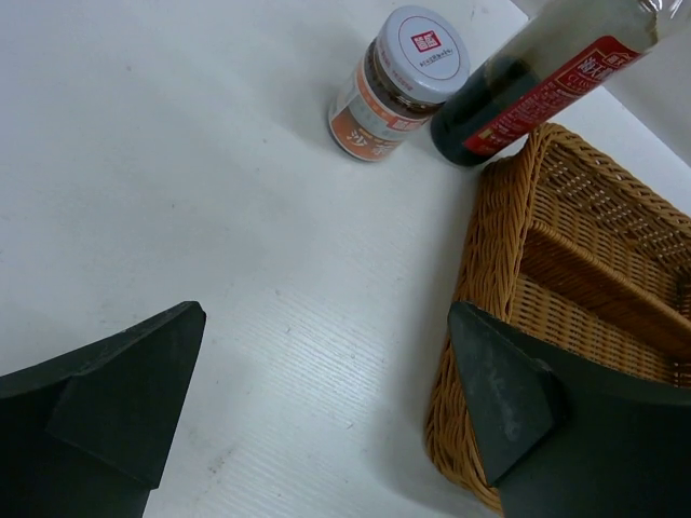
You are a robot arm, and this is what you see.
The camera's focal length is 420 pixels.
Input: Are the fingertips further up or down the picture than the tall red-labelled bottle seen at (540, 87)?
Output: down
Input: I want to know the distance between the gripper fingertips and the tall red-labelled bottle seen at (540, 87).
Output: 23.0 cm
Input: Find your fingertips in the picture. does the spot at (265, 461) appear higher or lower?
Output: lower
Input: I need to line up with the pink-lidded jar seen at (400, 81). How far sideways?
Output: right by 4.2 cm
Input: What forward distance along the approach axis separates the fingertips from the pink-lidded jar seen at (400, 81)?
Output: 16.0 cm
